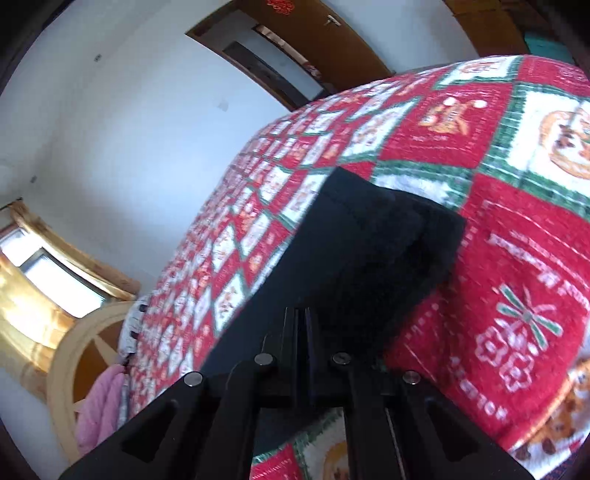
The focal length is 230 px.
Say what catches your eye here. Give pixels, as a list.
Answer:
- bedspread (516,258)

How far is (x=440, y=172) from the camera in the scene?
99 millimetres

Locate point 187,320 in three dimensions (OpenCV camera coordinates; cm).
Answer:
(-27.4, 16.6, 50.3)

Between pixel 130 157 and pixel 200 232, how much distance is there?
181.7 cm

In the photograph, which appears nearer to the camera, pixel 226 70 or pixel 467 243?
pixel 467 243

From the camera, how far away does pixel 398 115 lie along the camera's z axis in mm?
171

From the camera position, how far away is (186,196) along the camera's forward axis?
216.2 cm

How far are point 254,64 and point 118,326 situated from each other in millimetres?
4078

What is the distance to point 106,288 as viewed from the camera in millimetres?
1526

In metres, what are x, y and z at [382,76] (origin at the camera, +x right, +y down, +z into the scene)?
(0.878, -1.826, 1.686)

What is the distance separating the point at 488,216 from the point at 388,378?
0.247 ft

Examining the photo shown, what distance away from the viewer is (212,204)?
110.1 centimetres

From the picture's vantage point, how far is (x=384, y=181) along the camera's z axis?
5.74 inches

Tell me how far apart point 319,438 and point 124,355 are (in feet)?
4.827

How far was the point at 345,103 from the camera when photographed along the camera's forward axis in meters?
0.461

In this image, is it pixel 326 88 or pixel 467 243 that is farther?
pixel 326 88

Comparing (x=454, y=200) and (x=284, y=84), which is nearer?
(x=454, y=200)

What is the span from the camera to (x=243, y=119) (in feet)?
6.757
